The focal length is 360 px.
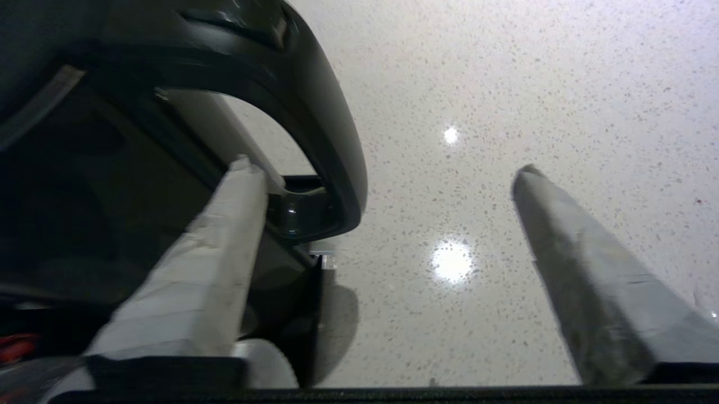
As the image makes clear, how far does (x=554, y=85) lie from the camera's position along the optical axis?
1.167ft

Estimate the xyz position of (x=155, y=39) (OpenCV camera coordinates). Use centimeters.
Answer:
(-5.0, -4.0, 8.6)

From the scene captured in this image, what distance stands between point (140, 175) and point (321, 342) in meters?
0.20

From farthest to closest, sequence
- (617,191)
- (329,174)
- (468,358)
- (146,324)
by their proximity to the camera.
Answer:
1. (617,191)
2. (468,358)
3. (329,174)
4. (146,324)

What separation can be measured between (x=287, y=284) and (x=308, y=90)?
0.602 feet

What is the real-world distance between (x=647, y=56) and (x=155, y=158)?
1.452 feet

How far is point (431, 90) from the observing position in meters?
0.38

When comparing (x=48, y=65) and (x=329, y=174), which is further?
(x=329, y=174)

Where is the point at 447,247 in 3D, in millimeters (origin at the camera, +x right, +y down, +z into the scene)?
(71, 35, 299)

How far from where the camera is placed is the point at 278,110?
0.11 meters

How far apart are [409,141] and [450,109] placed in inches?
2.17

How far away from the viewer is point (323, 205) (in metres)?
0.19

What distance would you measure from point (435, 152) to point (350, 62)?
155 millimetres

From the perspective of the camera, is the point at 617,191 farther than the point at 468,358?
Yes

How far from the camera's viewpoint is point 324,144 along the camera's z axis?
0.417ft

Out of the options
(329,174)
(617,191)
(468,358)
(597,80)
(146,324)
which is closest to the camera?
(146,324)

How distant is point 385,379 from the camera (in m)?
0.26

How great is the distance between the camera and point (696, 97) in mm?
325

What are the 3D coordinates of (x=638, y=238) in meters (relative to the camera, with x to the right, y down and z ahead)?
(0.216, 0.025, 0.280)

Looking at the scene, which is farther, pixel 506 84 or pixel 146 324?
pixel 506 84

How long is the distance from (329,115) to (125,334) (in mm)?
85

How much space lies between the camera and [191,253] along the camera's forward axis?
8.3 centimetres

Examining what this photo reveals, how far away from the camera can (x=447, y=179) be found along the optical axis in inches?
12.92
